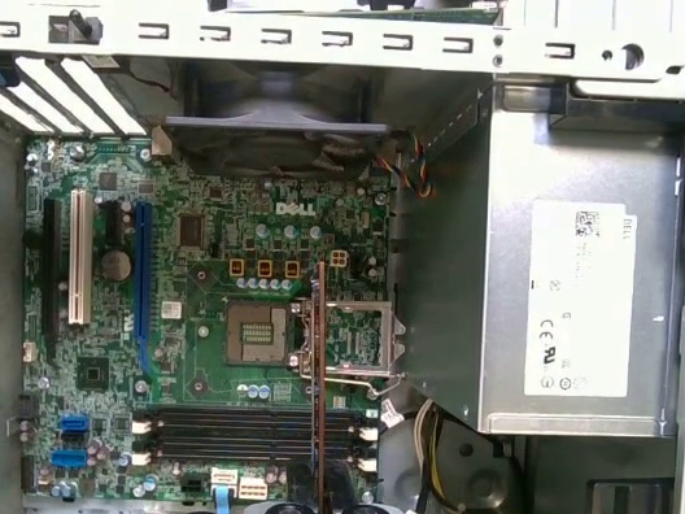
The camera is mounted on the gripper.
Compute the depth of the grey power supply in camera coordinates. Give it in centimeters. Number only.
22.9

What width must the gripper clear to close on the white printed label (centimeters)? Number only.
4.3

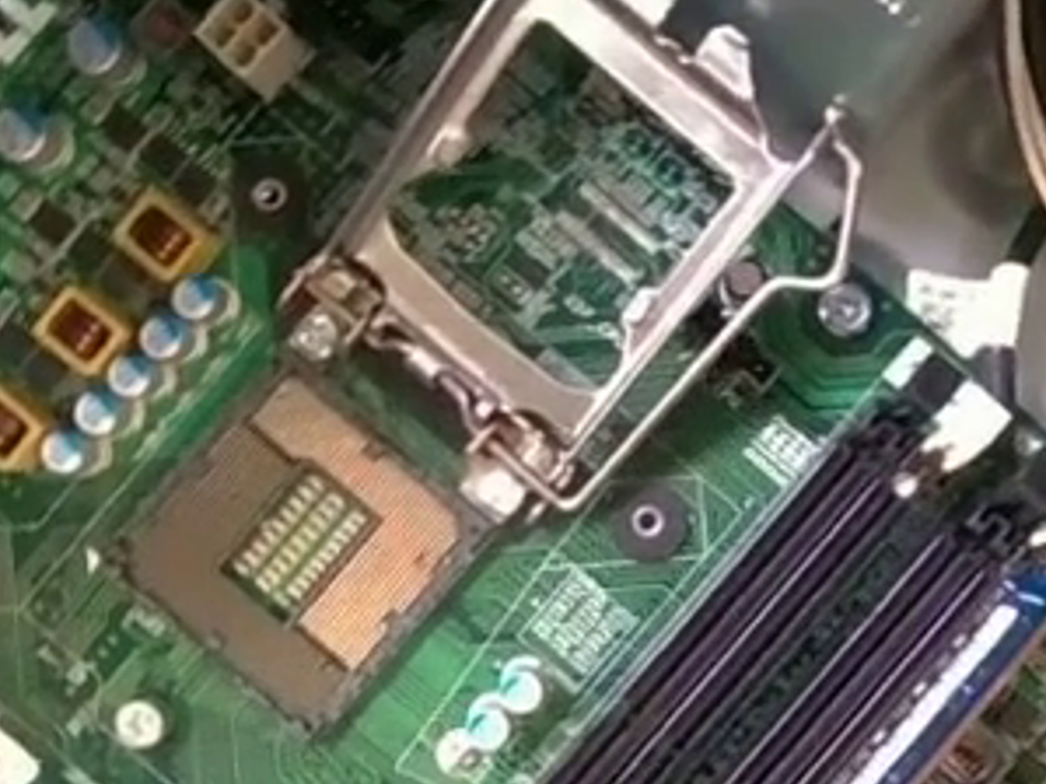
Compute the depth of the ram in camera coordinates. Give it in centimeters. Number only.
19.2

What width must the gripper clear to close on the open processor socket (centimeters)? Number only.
4.0

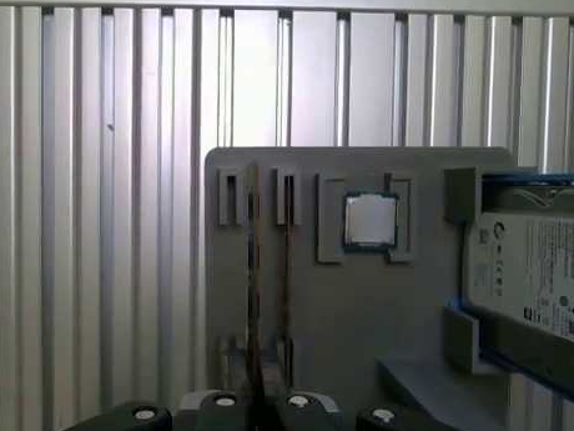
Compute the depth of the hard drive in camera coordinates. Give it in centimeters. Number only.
24.2

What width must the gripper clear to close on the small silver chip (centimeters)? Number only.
3.3

